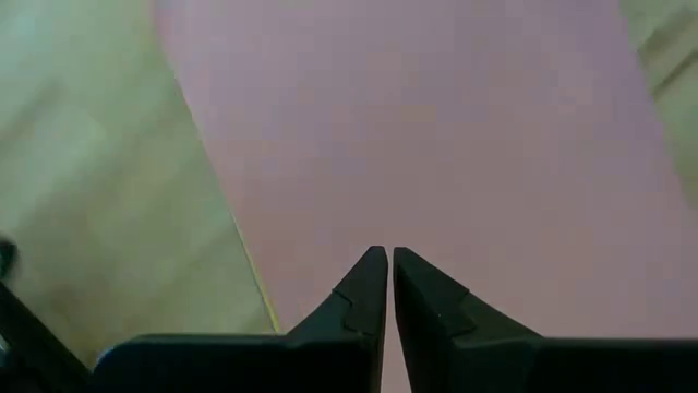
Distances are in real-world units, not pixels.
The distance separating pixel (385, 190) and pixel (304, 63) is roughly 8.2 centimeters.
The distance separating pixel (435, 334) and pixel (97, 46) is roughly 22.7 centimeters.
The distance separating pixel (464, 307) and pixel (373, 42) is roughly 16.5 centimeters.
Measured from the camera, pixel (97, 46) is 19.1 centimeters away.
